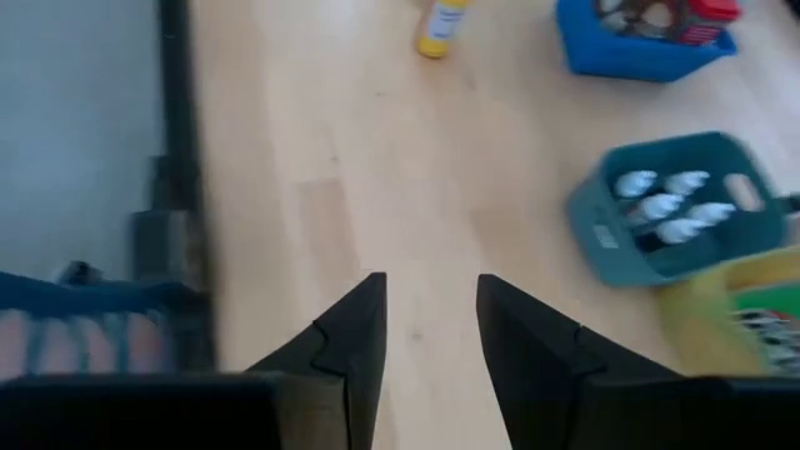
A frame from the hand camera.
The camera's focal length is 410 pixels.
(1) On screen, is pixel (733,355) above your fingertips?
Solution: No.
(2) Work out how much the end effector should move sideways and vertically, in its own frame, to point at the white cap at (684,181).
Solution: 22.3 centimeters to the right, 2.9 centimeters down.
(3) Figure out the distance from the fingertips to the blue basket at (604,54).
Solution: Roughly 35.4 centimeters.
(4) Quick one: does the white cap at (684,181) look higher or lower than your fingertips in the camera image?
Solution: Higher.
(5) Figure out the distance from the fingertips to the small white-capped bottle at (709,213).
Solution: Roughly 32.0 centimeters.
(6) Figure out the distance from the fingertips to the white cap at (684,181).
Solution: Roughly 31.8 centimeters.
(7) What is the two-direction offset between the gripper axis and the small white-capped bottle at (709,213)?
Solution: 23.8 centimeters to the right, 5.0 centimeters down.
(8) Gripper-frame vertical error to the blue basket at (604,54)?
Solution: 7.0 centimeters up.
